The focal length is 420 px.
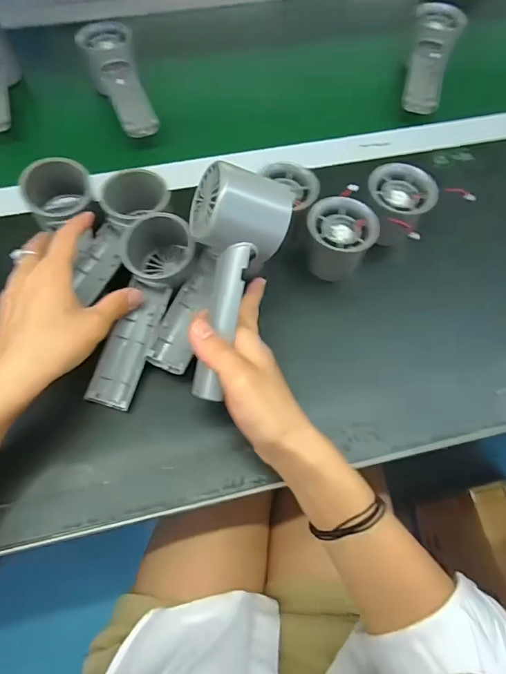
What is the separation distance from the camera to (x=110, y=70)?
18.52 inches

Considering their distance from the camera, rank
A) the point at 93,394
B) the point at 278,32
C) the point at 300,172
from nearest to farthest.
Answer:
the point at 93,394 → the point at 300,172 → the point at 278,32

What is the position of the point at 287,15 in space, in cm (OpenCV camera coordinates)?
(5.8, -53.8, 70.6)

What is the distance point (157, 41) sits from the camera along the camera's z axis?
682 millimetres

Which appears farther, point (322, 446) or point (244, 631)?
point (244, 631)

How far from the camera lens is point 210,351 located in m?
0.260

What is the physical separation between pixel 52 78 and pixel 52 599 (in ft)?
2.459

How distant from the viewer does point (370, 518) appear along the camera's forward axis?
270 mm

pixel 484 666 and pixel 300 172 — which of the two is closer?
pixel 484 666

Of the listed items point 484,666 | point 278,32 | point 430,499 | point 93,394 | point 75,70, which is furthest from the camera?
point 278,32

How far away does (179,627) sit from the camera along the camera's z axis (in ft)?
1.262

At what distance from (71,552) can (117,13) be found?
2.741 ft

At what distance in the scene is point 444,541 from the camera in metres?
0.630

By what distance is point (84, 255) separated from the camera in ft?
1.165

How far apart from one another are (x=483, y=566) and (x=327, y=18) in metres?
0.887

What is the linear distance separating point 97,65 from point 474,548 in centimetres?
78.6

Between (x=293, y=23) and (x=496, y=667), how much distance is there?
86.5cm

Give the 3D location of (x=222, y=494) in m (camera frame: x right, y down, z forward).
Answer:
(-0.022, 0.116, 0.311)

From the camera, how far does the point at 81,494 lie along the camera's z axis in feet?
1.016

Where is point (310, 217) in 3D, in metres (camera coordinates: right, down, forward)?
(0.049, -0.101, 0.355)

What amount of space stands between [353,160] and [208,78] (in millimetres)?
439

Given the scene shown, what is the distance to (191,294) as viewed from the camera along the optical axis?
13.79 inches

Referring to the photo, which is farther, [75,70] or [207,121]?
[207,121]
